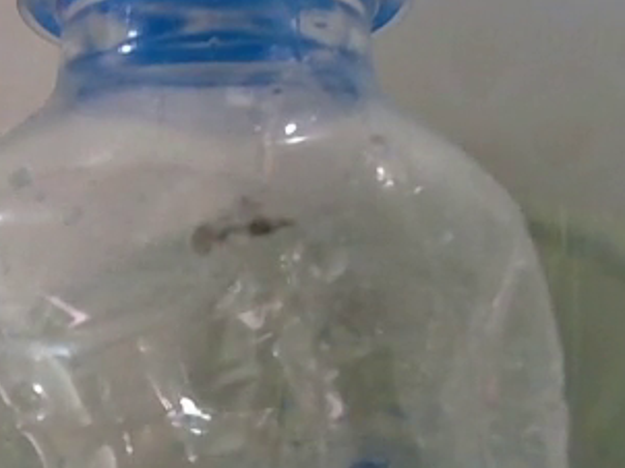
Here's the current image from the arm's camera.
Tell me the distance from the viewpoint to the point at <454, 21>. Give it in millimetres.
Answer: The camera is 341 millimetres from the point at <454, 21>.
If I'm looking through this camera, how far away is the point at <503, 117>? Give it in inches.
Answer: Somewhere near 14.0 inches.
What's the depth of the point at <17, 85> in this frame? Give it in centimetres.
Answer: Approximately 42.5 centimetres.
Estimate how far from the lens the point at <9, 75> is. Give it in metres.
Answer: Maybe 0.424 metres.
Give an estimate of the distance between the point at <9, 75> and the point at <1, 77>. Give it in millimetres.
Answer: I get 6 millimetres.
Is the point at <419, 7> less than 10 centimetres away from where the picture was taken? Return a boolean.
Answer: false
